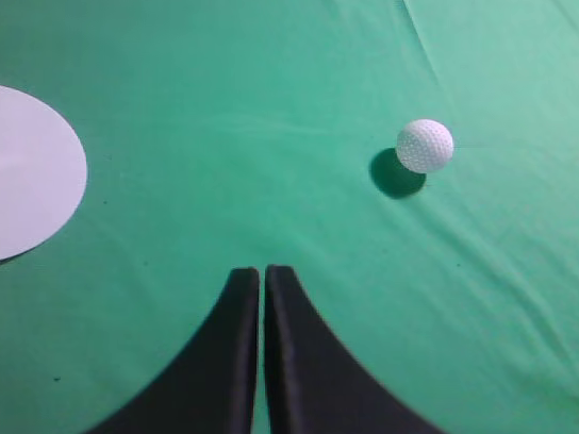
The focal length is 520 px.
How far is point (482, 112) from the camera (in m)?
0.458
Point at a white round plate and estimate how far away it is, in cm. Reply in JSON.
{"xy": [2, 161], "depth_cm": 30.4}
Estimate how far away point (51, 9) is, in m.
0.394
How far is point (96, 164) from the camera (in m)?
0.327
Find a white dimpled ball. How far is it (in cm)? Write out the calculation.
Position in the image: (425, 145)
Edges: (396, 146), (453, 146)
Size in the image = 453 - 396 = 57 px
Actual size ≈ 3.9 cm
Distance = focal length * actual size / size in the image = 520 * 3.9 / 57 = 35.6 cm
